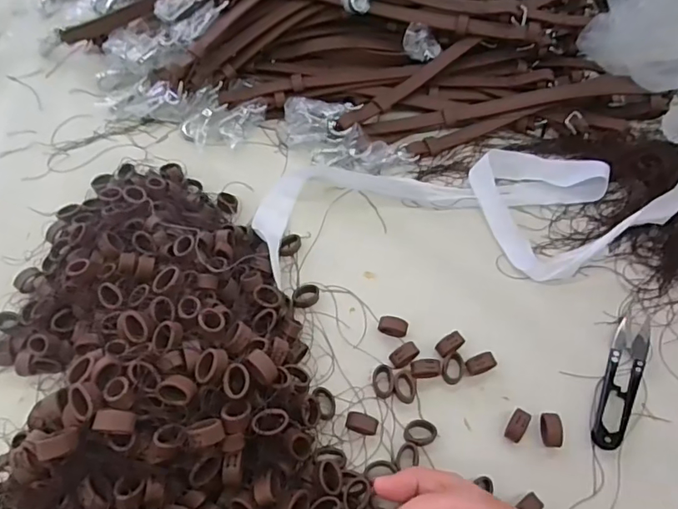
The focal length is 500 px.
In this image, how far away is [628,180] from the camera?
1.380 ft

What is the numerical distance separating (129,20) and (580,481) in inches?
22.14

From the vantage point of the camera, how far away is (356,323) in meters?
0.374

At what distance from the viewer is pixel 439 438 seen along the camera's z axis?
32.8 centimetres

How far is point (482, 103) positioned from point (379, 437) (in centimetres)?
31.3

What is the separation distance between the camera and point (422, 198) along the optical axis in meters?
0.424

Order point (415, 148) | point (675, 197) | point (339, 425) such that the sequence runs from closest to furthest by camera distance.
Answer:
point (339, 425) → point (675, 197) → point (415, 148)

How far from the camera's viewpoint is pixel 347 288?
39.1 centimetres

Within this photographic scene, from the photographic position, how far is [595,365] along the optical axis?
0.346 meters

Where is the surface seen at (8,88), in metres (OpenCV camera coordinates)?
(-0.337, -0.169, 0.516)

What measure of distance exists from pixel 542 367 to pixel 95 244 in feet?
1.116

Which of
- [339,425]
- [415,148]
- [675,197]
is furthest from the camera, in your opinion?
[415,148]

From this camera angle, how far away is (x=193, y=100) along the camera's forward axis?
48.4 centimetres

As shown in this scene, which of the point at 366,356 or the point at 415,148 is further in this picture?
the point at 415,148

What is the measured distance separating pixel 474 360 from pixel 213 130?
0.311 metres

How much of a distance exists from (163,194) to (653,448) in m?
0.391

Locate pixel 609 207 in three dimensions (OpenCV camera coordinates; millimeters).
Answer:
(228, -40, 418)

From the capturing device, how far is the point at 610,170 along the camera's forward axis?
0.419m

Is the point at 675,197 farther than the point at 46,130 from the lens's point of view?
No

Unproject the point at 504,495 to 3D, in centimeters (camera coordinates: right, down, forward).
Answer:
(10.2, 14.9, 30.8)

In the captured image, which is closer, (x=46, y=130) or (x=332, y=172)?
(x=332, y=172)

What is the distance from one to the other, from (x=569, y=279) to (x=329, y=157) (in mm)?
225

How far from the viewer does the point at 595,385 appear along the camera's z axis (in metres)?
0.339
